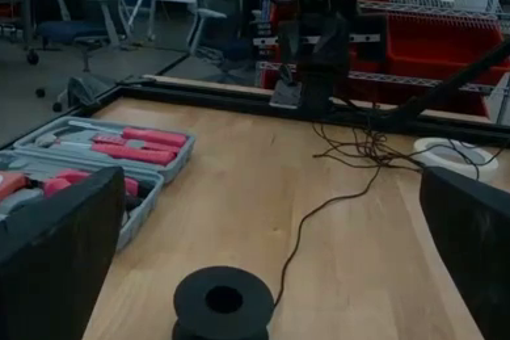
* **horizontal and vertical TCP correction for the small black spool:** 2.5 cm to the left; 17.5 cm down.
* **TCP approach distance the small black spool:** 14.9 cm.
